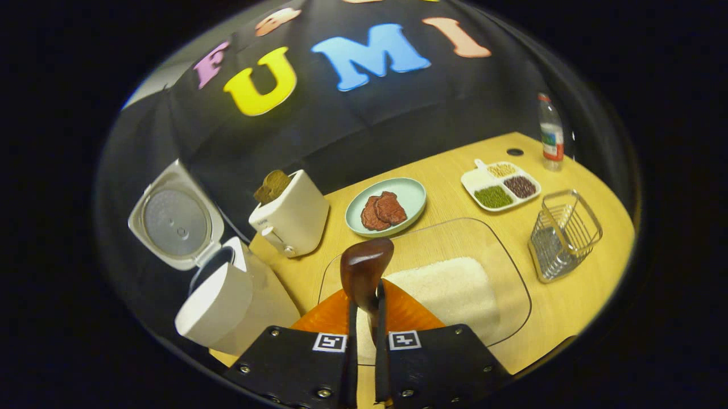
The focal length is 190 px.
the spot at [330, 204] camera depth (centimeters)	61.9
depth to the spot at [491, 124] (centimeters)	49.8
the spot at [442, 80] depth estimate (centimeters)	43.3
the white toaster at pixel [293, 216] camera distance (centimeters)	39.0
